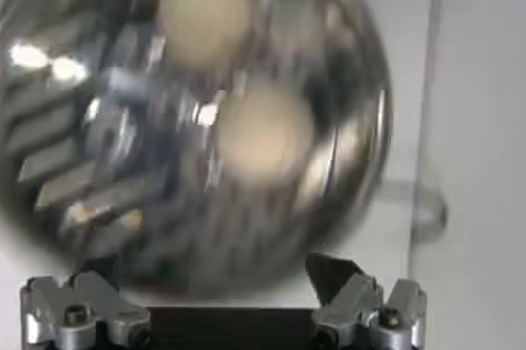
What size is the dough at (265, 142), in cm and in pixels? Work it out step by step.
Real size ≈ 7.8 cm
Edges: (265, 82), (265, 186)
Size in pixels = 186 − 82 = 104 px
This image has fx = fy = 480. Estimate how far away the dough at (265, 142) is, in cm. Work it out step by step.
Depth = focal length × real size ÷ size in pixels = 480 × 7.8 ÷ 104 = 36.0 cm
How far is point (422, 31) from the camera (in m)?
0.623
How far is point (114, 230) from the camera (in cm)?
34.7
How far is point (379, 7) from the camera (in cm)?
61.5
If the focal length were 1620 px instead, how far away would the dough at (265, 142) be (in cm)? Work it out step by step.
Depth = focal length × real size ÷ size in pixels = 1620 × 7.8 ÷ 104 = 121.5 cm
